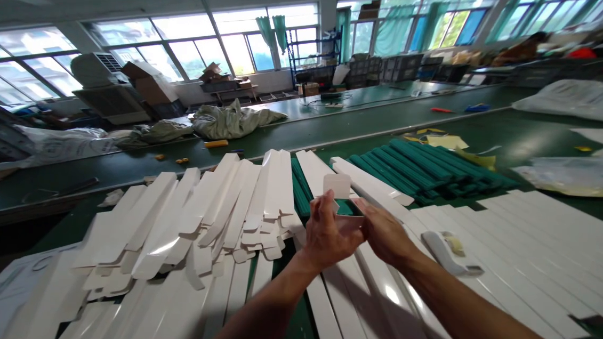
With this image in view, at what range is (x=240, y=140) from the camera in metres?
1.321

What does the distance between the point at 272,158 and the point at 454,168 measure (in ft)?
2.168

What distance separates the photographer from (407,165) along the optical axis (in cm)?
67.3

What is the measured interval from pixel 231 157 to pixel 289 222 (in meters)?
0.383

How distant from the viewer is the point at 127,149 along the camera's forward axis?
4.655ft

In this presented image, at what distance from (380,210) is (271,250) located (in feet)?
1.190

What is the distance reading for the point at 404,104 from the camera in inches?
68.39

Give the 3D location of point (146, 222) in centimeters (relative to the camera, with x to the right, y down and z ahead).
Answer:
(-45.5, 20.6, 46.5)

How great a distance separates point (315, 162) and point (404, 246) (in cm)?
52.1

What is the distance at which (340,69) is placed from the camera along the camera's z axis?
6096mm

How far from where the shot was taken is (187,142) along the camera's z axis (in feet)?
4.649

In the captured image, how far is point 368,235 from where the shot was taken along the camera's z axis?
9.81 inches

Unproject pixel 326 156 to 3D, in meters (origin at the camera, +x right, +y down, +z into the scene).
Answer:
(0.138, -0.100, 0.925)

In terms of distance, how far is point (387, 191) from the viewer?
0.543 m

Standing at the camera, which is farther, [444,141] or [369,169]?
[444,141]

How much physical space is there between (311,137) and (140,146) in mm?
1489

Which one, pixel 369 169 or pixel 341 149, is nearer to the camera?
pixel 369 169

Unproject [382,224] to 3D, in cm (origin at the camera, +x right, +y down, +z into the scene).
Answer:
(10.8, 9.7, 22.9)

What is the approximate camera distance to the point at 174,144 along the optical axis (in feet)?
4.516

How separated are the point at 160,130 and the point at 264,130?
87.5 centimetres
